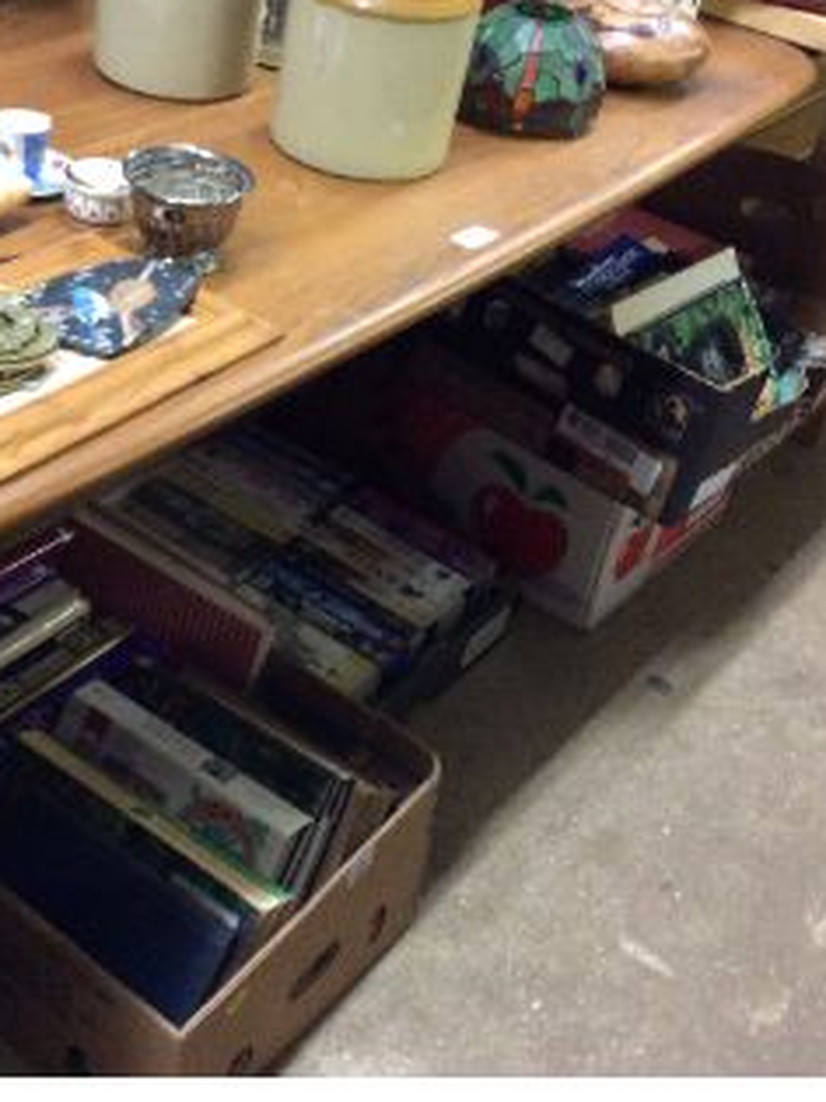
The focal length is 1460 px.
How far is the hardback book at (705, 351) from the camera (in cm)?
163.7
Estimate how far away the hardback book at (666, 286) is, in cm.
163.2
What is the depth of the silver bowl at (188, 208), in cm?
100.3
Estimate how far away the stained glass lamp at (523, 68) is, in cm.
125.0
